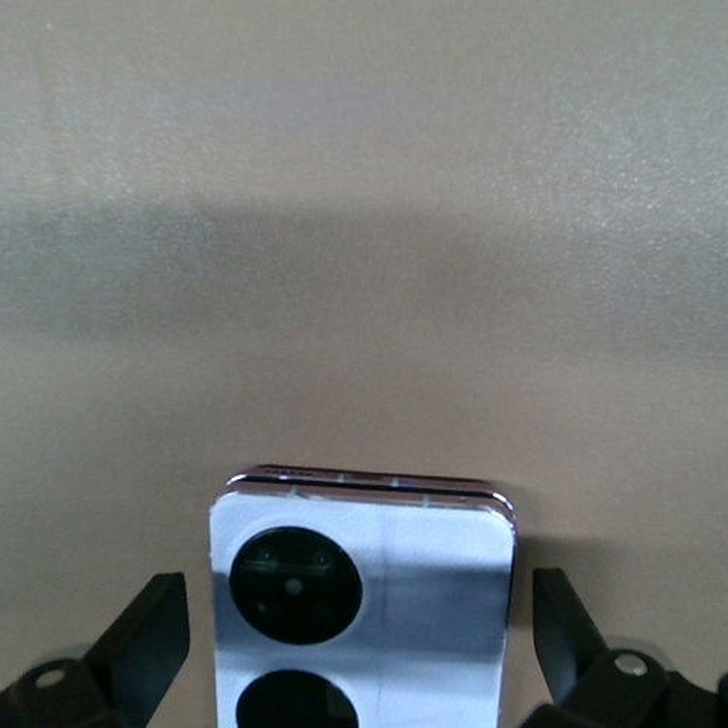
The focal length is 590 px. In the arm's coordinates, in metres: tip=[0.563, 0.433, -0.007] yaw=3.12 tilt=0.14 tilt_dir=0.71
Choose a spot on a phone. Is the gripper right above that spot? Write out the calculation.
Phone: pixel (363, 599)
Where the gripper would land: (361, 580)
Error right in the image ≈ 0.004 m
Error up in the image ≈ 0.007 m, after correcting for the viewing angle (in raw pixels, the point is below the landing spot)
Image right, in the arm's axes = (cos(yaw), sin(yaw)) = (cos(3.12), sin(3.12)) = (-1.000, 0.022)
Image up, in the arm's axes = (-sin(yaw), cos(yaw)) = (-0.022, -1.000)
Move = error right * image right + error up * image up = 0.004 * (-1.000, 0.022) + 0.007 * (-0.022, -1.000) = (-0.004, -0.007) m
Goal = tip + move = (0.563, 0.433) + (-0.004, -0.007) = (0.559, 0.426) m
Distance to move = sqrt((-0.004)^2 + (-0.007)^2) = 0.008 m
Lined up (within 0.02 m)? 0.008 < 0.02, so yes
